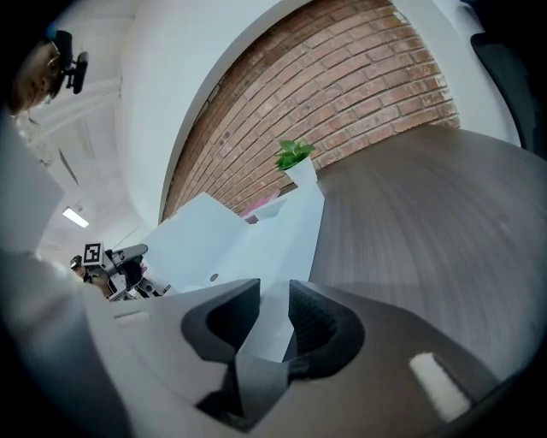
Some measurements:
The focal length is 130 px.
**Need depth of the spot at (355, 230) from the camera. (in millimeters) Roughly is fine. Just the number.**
173

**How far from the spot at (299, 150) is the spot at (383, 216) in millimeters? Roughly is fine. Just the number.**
322

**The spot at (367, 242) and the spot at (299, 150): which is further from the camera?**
spot at (299, 150)

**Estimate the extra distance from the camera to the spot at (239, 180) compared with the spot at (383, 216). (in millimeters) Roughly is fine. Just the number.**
651

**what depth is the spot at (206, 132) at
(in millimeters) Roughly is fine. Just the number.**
669

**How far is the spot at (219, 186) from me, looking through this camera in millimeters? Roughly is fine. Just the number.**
914

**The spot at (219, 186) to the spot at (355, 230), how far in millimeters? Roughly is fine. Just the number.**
955

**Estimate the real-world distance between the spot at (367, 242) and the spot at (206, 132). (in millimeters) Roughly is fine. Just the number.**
954

